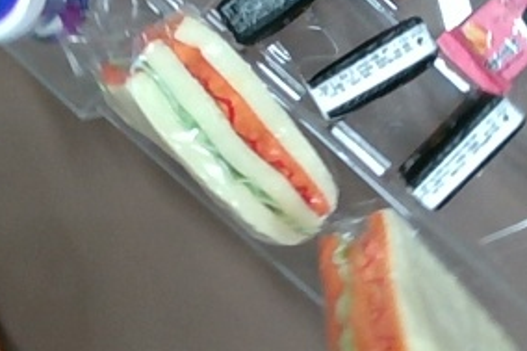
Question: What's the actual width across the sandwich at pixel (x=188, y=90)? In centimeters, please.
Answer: Best guess: 5.2 centimeters.

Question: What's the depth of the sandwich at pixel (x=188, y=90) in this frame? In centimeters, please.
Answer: About 30.9 centimeters.

